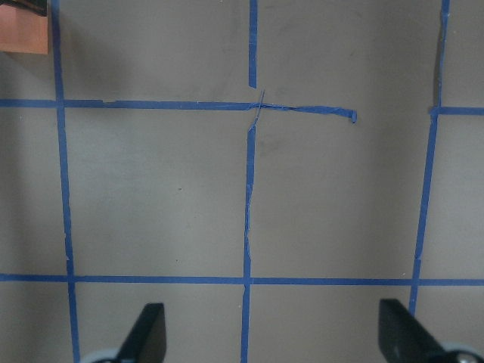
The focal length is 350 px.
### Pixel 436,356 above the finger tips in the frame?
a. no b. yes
a. no

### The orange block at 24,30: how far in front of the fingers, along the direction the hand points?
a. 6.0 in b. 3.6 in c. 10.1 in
c. 10.1 in

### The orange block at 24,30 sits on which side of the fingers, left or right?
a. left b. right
a. left

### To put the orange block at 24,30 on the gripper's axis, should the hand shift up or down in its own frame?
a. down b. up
b. up

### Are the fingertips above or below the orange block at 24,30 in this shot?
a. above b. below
b. below

